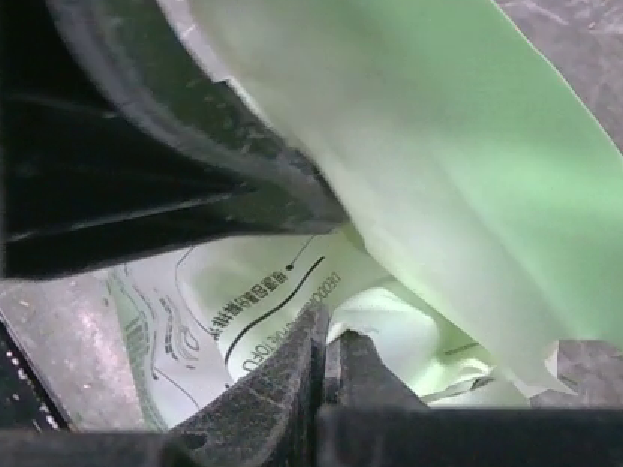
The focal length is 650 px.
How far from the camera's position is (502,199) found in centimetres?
11.7

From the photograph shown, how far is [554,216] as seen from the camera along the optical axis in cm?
11.4

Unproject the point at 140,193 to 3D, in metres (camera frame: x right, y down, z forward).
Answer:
(-0.034, -0.008, 0.132)

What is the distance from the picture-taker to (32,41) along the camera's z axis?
9.9 centimetres

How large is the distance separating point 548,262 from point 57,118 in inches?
3.57

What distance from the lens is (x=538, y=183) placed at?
11.2 cm

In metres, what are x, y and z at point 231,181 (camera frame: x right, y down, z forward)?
(-0.017, -0.011, 0.137)

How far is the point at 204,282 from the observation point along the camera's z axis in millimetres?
202

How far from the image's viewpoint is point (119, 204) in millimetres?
130

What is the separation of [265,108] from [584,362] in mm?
288

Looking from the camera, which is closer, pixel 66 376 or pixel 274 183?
pixel 274 183

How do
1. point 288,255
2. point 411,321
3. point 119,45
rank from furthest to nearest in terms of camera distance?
1. point 288,255
2. point 411,321
3. point 119,45

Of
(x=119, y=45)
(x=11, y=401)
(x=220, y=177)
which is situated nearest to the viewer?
(x=119, y=45)

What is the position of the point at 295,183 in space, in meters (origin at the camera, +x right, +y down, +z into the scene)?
(-0.003, -0.011, 0.138)

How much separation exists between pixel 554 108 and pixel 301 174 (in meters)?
0.053

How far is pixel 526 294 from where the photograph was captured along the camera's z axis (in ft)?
0.412

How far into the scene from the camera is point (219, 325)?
202mm

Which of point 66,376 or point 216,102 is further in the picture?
point 66,376

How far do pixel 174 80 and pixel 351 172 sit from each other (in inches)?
1.82

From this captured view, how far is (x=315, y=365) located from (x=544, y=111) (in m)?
0.057

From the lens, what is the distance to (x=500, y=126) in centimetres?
10.8

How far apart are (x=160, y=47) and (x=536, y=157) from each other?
0.208 feet

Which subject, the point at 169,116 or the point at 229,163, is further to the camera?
the point at 229,163
